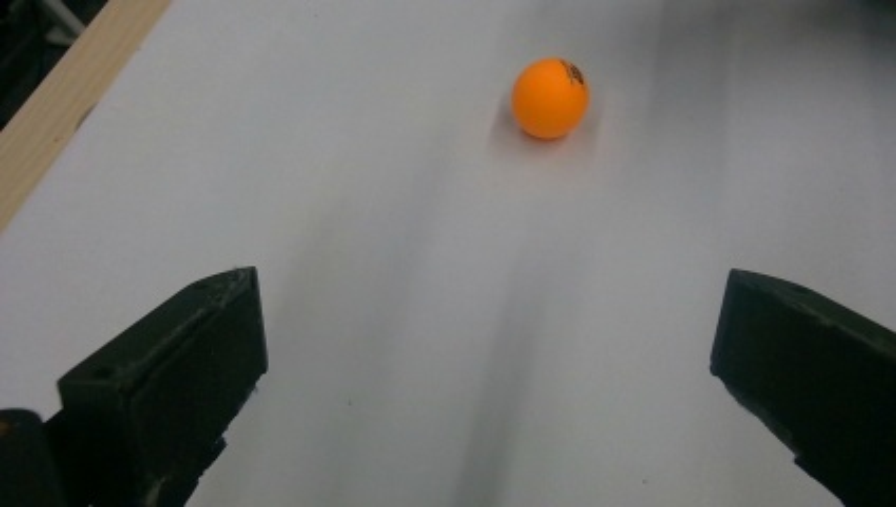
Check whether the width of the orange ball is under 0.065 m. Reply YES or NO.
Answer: YES
